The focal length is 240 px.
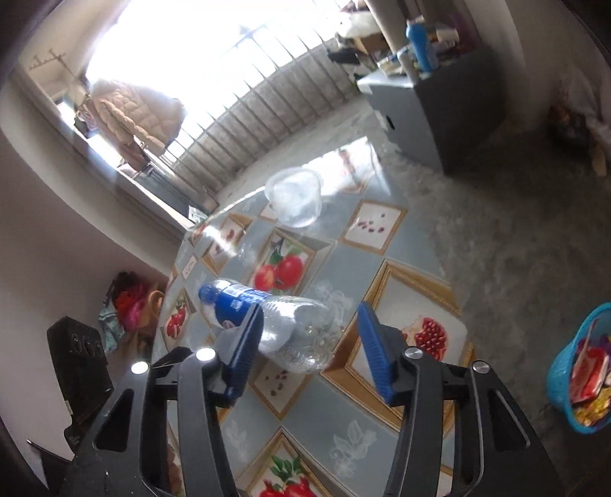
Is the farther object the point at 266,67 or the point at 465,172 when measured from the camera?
the point at 266,67

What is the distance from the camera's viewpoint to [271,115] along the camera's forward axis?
1858 millimetres

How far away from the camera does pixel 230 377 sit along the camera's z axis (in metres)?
0.070

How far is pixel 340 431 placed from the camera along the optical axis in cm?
14.3

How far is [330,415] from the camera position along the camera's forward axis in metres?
0.156

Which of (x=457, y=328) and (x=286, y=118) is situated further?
(x=286, y=118)

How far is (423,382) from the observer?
2.33 inches

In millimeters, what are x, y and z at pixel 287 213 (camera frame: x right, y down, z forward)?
(-34, -54, 317)

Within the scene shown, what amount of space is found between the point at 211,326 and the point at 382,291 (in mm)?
248

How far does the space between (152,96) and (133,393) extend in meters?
2.125

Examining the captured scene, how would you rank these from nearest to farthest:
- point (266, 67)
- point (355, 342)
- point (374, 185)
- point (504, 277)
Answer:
point (355, 342) → point (374, 185) → point (504, 277) → point (266, 67)

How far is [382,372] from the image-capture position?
74mm

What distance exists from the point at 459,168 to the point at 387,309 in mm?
862

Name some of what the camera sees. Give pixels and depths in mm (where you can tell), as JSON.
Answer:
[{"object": "blue cap", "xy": [208, 293]}, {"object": "empty cola bottle", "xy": [267, 325]}, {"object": "blue basket", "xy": [581, 367]}, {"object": "worktop", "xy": [382, 440], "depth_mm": 123}]

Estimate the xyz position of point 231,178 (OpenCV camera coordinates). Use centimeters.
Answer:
(-84.3, -78.3, 228.7)

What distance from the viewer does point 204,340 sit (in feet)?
0.999

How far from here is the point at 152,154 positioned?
149.1 centimetres

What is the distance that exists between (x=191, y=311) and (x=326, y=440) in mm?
324
